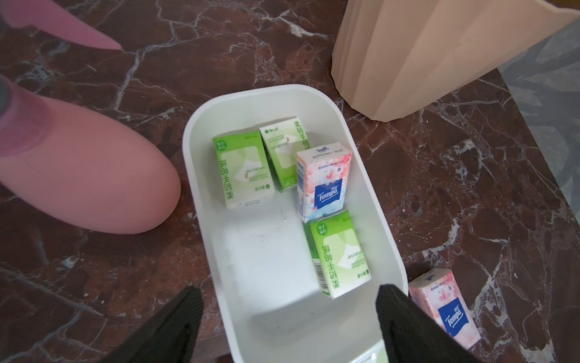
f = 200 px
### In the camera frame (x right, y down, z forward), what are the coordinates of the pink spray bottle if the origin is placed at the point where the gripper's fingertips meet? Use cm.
(-11.4, -5.8, 1.5)

